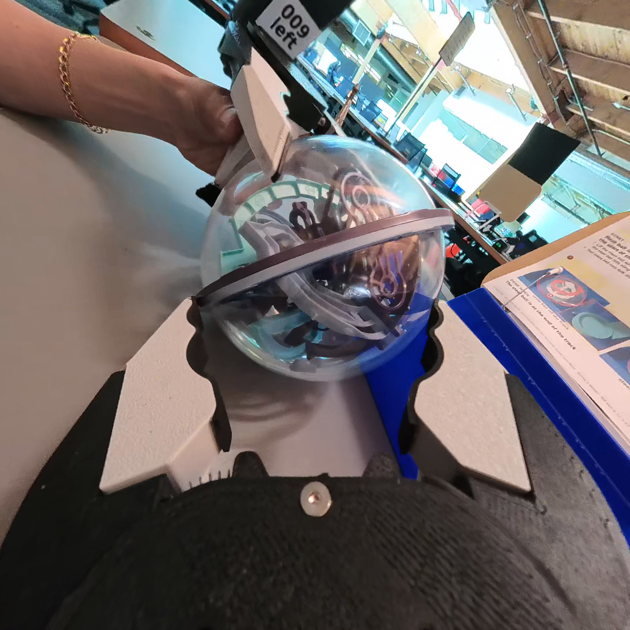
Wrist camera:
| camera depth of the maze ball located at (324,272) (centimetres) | 11.5 |
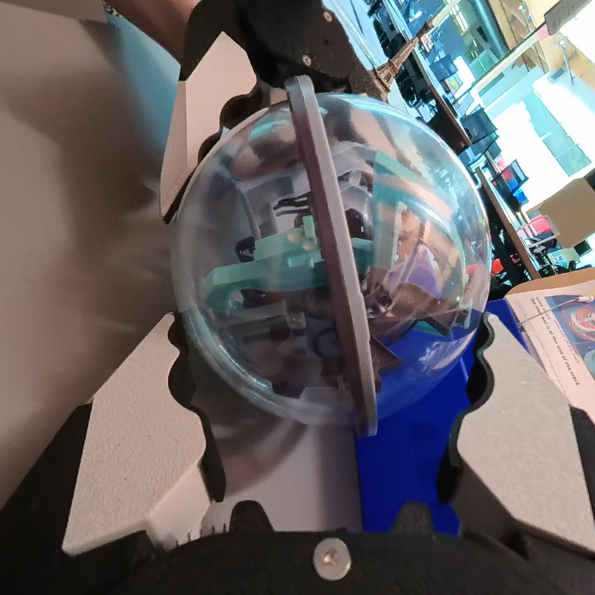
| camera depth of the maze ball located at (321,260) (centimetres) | 10.4 |
